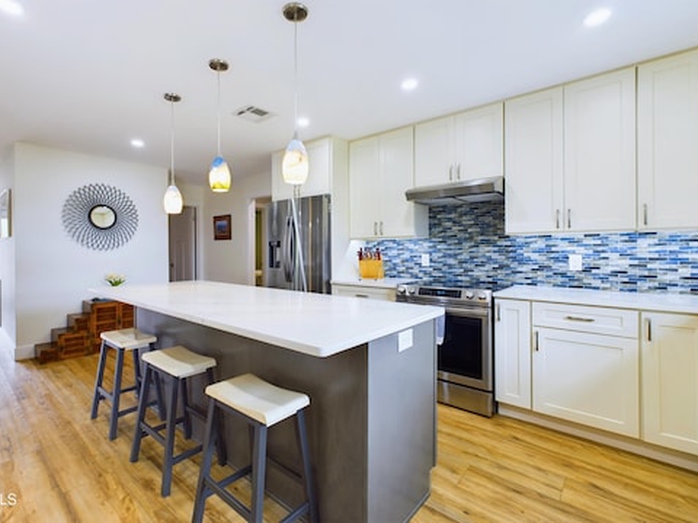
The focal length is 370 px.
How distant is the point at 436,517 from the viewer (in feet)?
5.65

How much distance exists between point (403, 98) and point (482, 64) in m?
0.63

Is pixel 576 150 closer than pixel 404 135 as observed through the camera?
Yes

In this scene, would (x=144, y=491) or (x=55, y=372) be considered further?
(x=55, y=372)

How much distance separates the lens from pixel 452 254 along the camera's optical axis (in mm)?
3525

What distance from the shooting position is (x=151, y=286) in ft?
9.08

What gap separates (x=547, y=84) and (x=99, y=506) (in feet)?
12.1

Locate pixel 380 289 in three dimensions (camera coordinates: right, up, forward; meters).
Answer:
(0.26, -0.25, 3.35)

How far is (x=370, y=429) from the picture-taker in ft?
4.70

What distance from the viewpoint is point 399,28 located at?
6.63ft

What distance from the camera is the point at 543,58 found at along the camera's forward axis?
7.90 ft

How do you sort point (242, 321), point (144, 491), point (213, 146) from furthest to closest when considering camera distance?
point (213, 146), point (144, 491), point (242, 321)

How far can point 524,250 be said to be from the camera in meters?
3.16

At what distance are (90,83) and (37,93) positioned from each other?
0.52 meters

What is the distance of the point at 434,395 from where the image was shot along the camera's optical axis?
6.32 feet

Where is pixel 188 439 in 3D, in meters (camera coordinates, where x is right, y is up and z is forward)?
(-1.03, -1.13, 2.27)

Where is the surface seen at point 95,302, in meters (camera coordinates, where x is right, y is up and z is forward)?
(-2.98, -0.49, 4.07)

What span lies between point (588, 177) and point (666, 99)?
57 centimetres

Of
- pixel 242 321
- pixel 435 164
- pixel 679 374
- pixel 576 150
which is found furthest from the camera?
pixel 435 164

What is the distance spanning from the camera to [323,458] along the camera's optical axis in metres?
1.56

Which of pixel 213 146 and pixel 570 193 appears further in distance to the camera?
pixel 213 146

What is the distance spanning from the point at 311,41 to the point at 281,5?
0.33 metres

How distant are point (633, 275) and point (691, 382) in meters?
0.85
